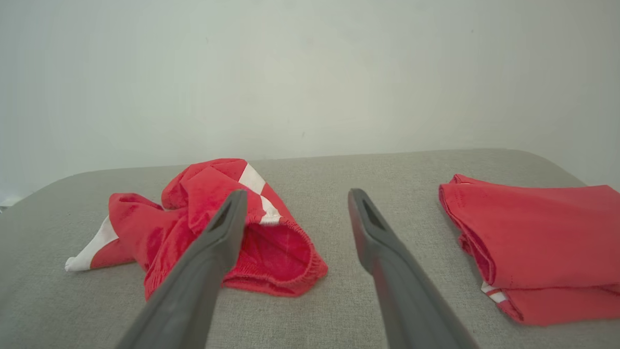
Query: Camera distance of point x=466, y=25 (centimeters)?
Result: 48.3 cm.
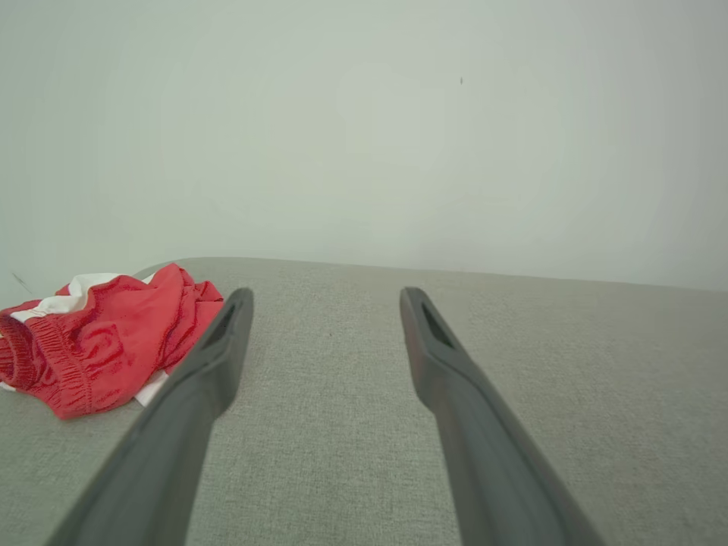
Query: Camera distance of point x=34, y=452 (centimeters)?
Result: 21.6 cm.
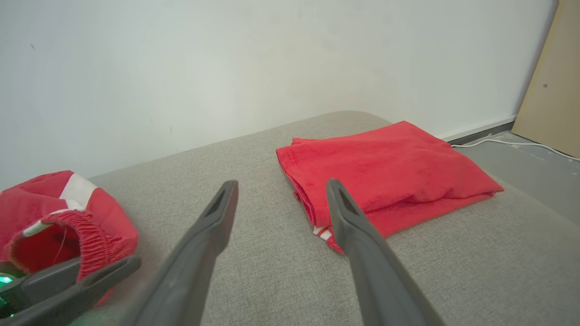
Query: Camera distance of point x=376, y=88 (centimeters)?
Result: 63.0 cm.
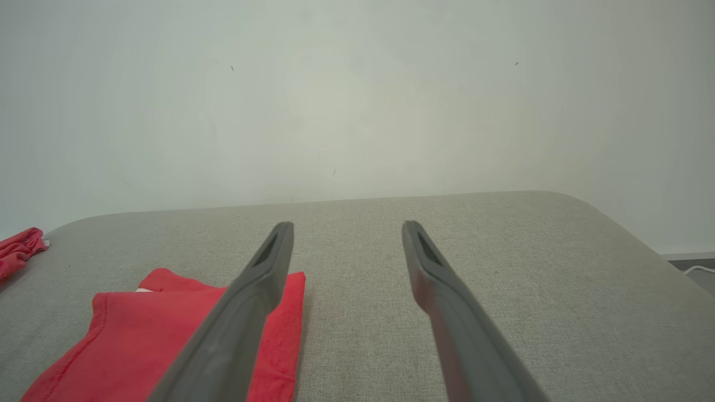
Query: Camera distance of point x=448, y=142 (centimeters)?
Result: 56.9 cm.
